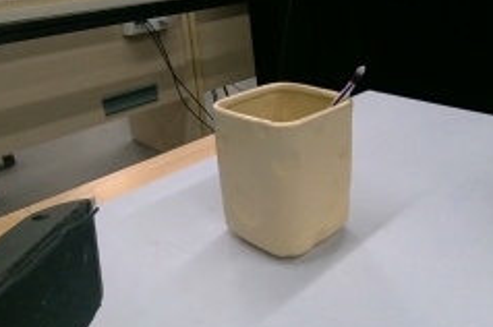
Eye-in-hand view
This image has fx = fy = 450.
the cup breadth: 98 mm
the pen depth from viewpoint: 319 mm
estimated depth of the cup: 282 mm
